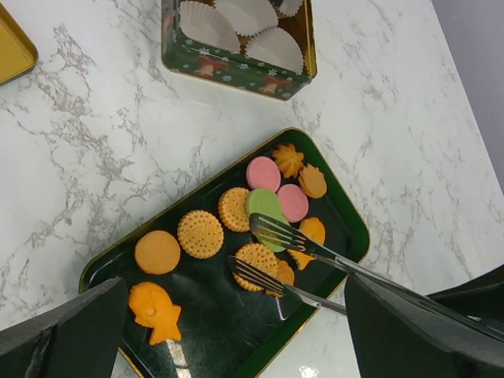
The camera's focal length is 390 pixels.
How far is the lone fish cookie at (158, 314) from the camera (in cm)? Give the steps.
Real size ≈ 5.6 cm
Opposite edges: (145, 282), (168, 339)
Size in pixels = √((168 - 145)² + (339 - 282)²) = 61 px
Depth = focal length × real size / size in pixels = 390 × 5.6 / 61 = 35.8 cm
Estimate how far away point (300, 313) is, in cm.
42.2
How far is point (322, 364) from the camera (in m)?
0.440
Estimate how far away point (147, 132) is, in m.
0.388
